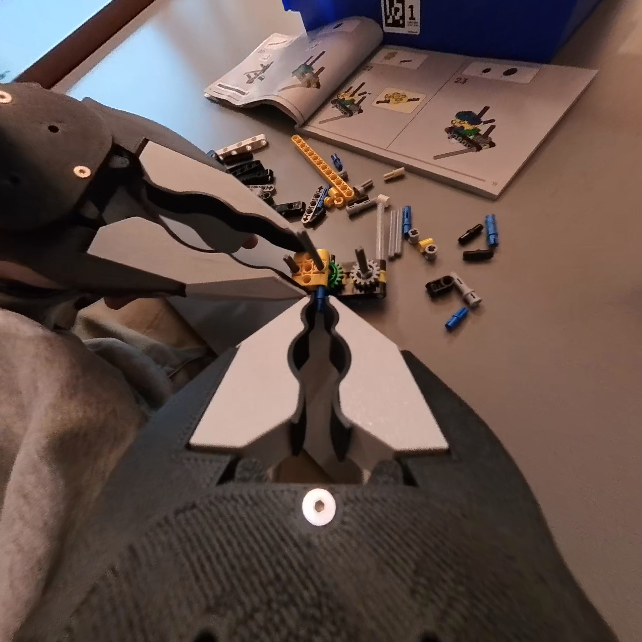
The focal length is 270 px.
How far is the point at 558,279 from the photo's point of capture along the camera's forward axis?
15.2 cm

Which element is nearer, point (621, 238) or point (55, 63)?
point (621, 238)

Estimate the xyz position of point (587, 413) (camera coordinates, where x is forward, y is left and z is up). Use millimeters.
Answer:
(126, -125, -44)

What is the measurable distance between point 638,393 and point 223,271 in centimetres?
20.4

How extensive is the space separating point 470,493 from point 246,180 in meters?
0.27

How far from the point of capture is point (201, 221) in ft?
0.53

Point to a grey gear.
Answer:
(364, 276)

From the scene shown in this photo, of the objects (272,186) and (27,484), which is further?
(272,186)

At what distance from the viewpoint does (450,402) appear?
0.07m

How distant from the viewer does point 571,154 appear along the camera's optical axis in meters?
0.18

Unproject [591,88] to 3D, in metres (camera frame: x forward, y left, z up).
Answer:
(0.193, -0.193, 0.167)

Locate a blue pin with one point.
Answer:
[320,295]

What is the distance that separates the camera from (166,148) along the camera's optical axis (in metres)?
0.14

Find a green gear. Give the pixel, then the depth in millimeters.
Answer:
[334,273], 164 millimeters

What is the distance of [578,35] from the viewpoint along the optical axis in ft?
0.70

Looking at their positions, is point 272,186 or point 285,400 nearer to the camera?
point 285,400

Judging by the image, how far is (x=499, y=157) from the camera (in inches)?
7.38

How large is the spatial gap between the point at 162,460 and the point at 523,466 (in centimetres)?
14.9

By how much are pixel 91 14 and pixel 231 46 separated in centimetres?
41.8

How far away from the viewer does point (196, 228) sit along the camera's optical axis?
0.17m
